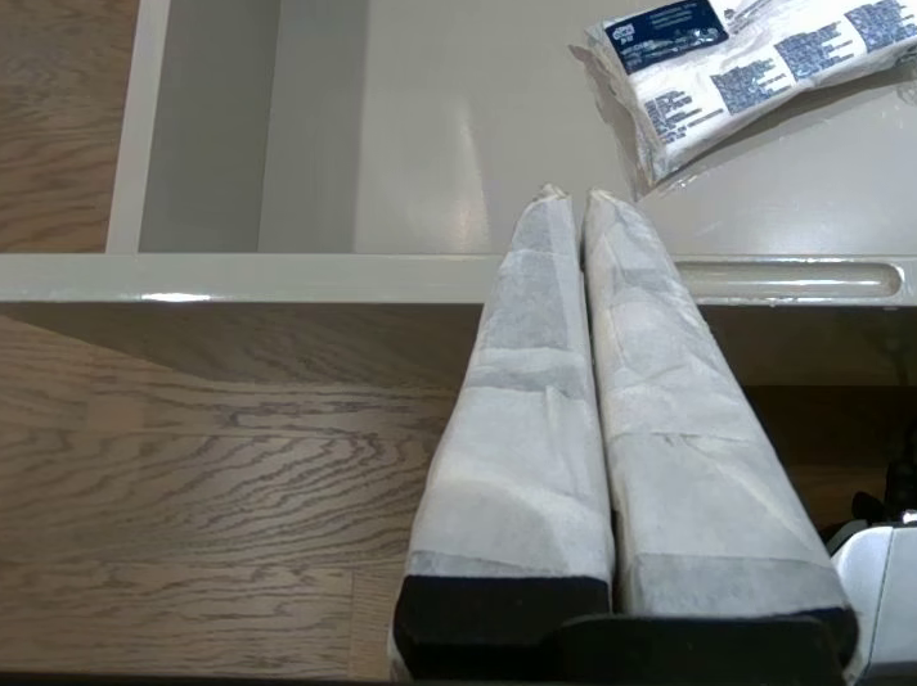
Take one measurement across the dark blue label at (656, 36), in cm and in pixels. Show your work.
Real span ≈ 6.8 cm
Opposite edges: (616, 51), (717, 15)
Span in the image = √((717 - 616)² + (51 - 15)²) = 107 px
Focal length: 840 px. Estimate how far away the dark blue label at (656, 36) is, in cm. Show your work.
Distance = focal length × real span / span in the image = 840 × 6.8 / 107 = 53.4 cm
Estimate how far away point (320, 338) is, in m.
0.39
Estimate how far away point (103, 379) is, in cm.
91.3
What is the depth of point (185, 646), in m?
0.84
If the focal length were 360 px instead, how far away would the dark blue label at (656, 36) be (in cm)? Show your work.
Distance = focal length × real span / span in the image = 360 × 6.8 / 107 = 22.9 cm
